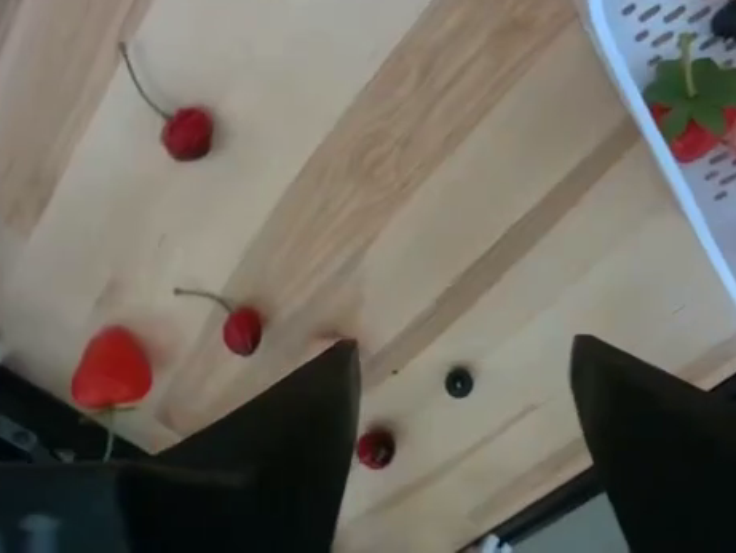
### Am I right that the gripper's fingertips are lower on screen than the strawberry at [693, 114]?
yes

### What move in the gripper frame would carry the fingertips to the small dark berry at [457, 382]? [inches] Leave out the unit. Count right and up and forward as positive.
0.5, -3.8, 5.7

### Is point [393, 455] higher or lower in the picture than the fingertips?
lower

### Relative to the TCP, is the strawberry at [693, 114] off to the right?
yes

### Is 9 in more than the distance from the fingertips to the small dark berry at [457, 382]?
yes

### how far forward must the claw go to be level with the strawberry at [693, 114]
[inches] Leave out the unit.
4.1

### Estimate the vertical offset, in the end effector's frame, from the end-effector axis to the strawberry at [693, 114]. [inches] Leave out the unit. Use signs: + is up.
1.8

